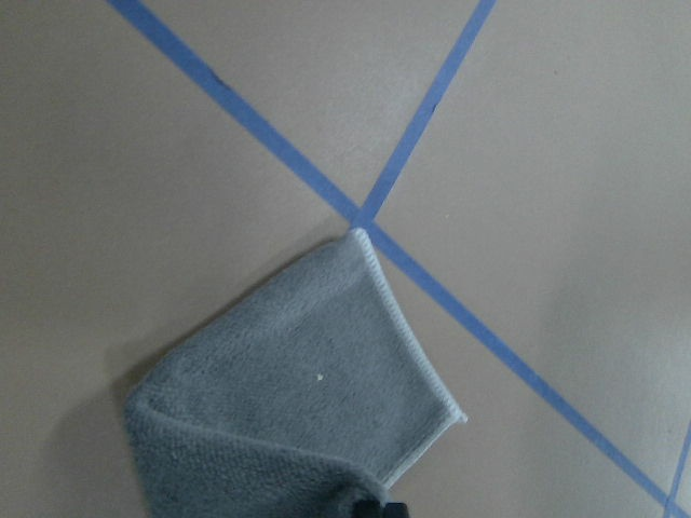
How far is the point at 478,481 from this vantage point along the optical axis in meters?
0.306

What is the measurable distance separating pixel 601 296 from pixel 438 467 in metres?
0.191

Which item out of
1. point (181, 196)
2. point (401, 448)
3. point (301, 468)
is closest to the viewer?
point (301, 468)

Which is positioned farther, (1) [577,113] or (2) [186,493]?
(1) [577,113]

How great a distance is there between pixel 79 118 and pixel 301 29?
11.3 cm

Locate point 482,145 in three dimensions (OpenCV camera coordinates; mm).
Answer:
(85, -72, 313)

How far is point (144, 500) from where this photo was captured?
20.3 cm

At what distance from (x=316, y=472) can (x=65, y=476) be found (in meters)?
0.096

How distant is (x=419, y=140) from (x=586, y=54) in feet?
0.611

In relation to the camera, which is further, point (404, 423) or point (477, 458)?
point (477, 458)

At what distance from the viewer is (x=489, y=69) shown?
318 millimetres

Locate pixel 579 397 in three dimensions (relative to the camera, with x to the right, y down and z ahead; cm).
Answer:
(16.9, 9.9, 36.2)

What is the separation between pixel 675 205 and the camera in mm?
443

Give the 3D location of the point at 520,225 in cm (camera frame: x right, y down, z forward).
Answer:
(11.6, -2.4, 33.1)

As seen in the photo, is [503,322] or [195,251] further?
[503,322]

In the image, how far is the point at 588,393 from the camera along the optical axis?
0.368 m

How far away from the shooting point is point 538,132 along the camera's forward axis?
0.342 m

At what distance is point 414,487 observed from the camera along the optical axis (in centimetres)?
27.9

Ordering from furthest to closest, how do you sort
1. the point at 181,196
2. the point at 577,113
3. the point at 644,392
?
the point at 644,392, the point at 577,113, the point at 181,196

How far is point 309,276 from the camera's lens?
0.241 metres

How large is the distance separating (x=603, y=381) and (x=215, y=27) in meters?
0.355

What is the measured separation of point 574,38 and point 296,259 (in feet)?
0.921

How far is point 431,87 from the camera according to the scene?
291 mm
